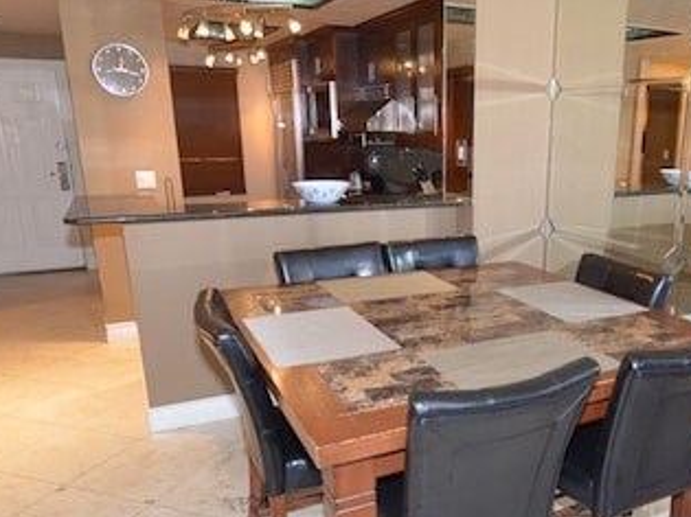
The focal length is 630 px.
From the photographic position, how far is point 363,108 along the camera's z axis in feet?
17.9

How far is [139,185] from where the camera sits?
4.92 metres

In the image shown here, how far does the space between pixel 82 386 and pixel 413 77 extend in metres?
2.92

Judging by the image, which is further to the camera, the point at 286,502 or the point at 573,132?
the point at 573,132

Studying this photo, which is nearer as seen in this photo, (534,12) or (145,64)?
(534,12)

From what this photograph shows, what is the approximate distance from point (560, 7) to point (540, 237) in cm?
132

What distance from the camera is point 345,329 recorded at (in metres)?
2.06

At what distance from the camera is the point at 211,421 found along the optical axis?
3.47 meters

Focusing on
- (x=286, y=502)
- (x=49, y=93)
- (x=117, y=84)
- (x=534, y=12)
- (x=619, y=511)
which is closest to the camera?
(x=619, y=511)

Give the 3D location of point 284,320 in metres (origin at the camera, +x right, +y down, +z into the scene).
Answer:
(-0.19, 0.22, 2.19)

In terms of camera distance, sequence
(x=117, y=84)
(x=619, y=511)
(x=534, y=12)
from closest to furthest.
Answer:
1. (x=619, y=511)
2. (x=534, y=12)
3. (x=117, y=84)

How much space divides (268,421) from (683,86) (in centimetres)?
258

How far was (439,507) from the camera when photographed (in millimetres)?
1357

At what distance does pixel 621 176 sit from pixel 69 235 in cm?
571

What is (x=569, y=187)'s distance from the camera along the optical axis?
3769 mm

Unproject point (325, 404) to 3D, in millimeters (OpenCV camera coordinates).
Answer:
(-38, 347, 1508)

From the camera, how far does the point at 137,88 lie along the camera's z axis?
477cm

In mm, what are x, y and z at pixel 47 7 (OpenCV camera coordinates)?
(-1967, -1695, 5093)

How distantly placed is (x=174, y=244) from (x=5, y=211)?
15.0 feet

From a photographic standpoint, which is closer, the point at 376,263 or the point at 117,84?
the point at 376,263

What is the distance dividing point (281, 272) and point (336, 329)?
2.74 ft

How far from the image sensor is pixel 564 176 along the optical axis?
378 centimetres

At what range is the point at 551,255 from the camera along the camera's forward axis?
387cm
